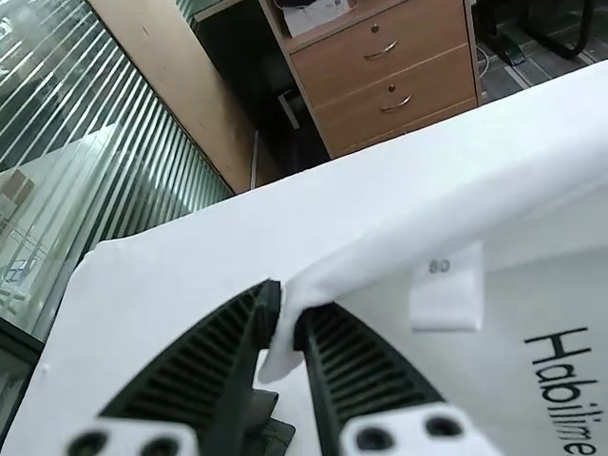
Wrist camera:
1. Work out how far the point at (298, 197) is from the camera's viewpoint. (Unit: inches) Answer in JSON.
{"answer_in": 24.4}
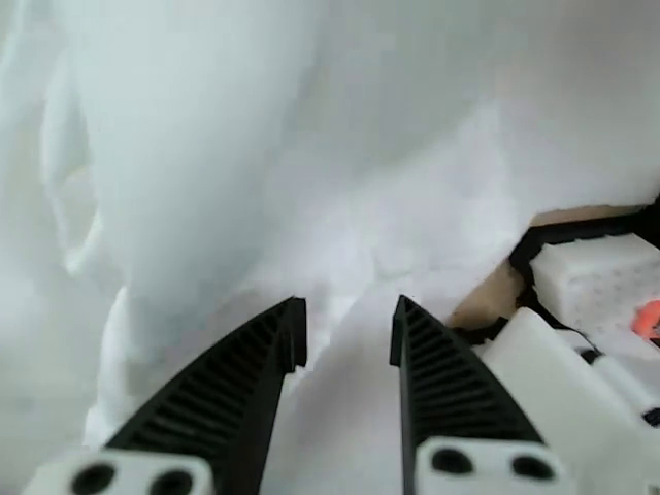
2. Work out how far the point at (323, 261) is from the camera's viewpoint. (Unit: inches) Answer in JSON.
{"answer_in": 6.0}
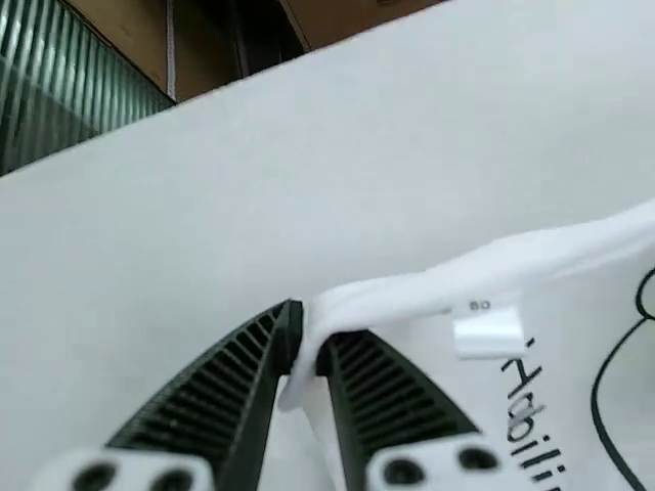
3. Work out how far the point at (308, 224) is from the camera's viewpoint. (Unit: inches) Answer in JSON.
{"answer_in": 10.4}
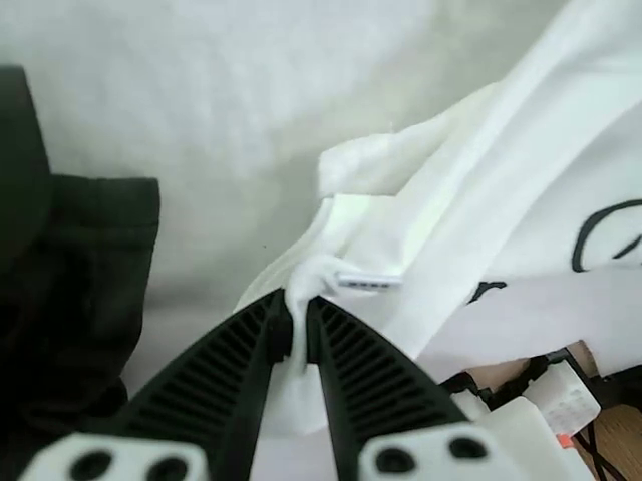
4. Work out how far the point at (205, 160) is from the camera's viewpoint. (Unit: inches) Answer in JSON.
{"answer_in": 4.8}
